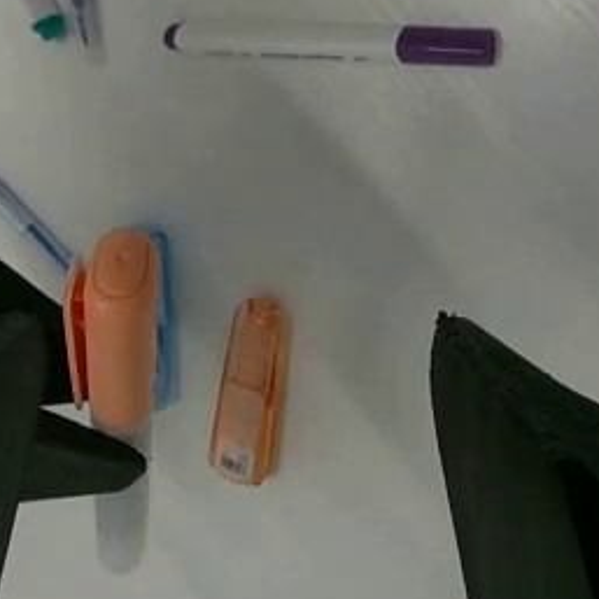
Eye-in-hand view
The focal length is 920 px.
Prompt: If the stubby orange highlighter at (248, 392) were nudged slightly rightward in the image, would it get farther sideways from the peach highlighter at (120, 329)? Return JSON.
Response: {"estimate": "yes"}

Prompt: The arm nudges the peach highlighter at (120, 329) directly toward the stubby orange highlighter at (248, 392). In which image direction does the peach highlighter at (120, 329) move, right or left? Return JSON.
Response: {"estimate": "right"}

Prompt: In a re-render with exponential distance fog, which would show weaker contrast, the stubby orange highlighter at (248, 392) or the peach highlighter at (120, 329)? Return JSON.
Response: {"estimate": "the stubby orange highlighter"}

